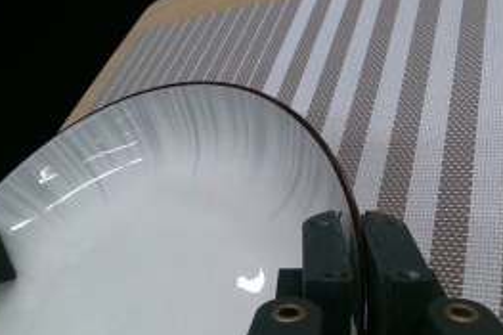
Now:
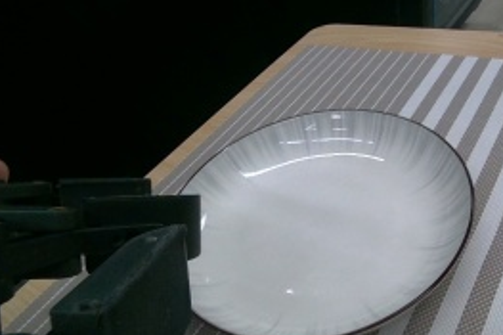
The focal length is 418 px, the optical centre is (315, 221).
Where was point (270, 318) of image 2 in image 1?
out of view
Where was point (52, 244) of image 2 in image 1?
moved
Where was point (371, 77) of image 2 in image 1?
[222, 50]
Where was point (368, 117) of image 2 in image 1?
[196, 122]
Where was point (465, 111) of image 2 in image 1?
[350, 65]
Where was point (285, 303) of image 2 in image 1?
out of view
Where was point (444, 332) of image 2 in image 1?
out of view
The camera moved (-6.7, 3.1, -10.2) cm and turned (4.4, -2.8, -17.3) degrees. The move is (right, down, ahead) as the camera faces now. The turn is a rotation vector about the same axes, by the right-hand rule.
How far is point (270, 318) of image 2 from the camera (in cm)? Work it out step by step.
Same point in image 1: out of view, so can't triangulate
Depth: about 22.3 cm
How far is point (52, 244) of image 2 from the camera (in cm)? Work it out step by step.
Same point in image 1: it moved, so can't triangulate
Depth: about 11.6 cm
